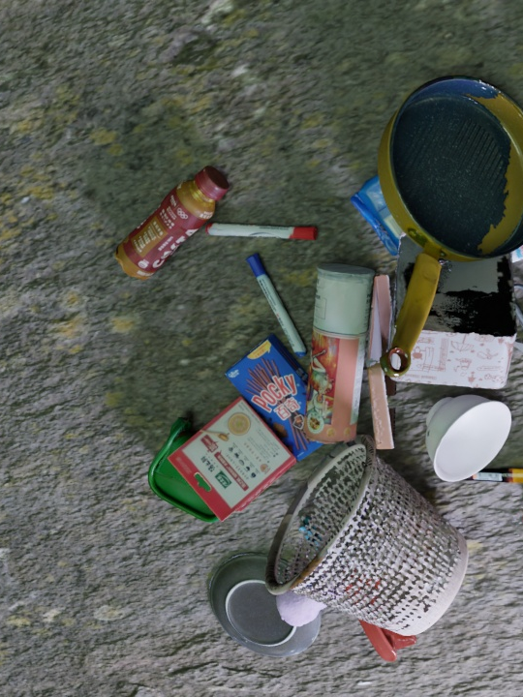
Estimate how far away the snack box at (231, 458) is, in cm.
117.5
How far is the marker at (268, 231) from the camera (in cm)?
111.3
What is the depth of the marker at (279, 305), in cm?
114.2
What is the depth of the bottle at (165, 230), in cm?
112.1
